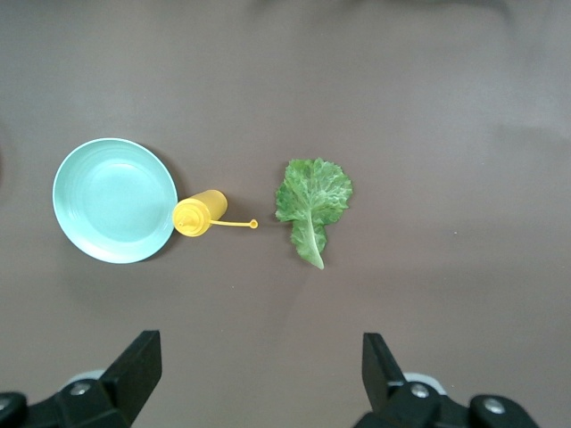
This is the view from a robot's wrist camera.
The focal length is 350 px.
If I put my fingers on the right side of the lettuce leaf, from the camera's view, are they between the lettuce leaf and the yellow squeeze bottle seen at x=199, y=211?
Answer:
no
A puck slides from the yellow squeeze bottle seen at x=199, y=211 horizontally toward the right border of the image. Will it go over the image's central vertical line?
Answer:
yes
